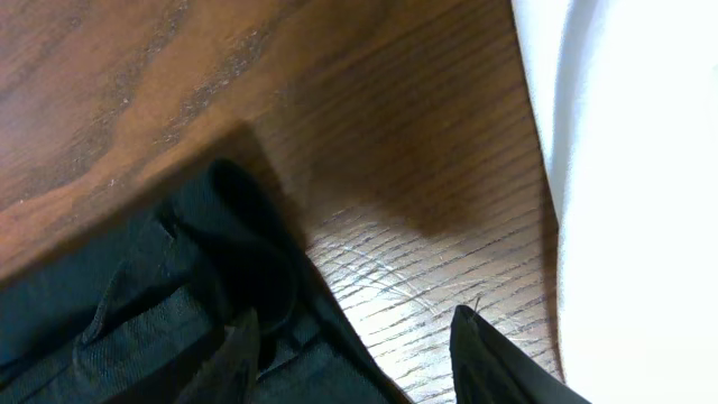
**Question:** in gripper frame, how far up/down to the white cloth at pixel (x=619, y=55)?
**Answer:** Move 6.6 centimeters up.

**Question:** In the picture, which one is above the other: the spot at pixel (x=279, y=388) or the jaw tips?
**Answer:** The jaw tips appear above the spot at pixel (x=279, y=388) in the picture.

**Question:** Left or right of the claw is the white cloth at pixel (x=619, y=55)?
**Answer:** Right, that's it.

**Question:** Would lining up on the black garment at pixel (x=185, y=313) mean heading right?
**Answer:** No.

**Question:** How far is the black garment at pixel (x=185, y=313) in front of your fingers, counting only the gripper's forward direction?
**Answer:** Around 2.2 centimeters forward.

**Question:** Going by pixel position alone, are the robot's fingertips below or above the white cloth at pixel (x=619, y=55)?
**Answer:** The robot's fingertips appear below the white cloth at pixel (x=619, y=55) in the photo.

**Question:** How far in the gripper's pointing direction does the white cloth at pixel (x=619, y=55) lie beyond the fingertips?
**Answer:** Looks like 3.2 centimeters.

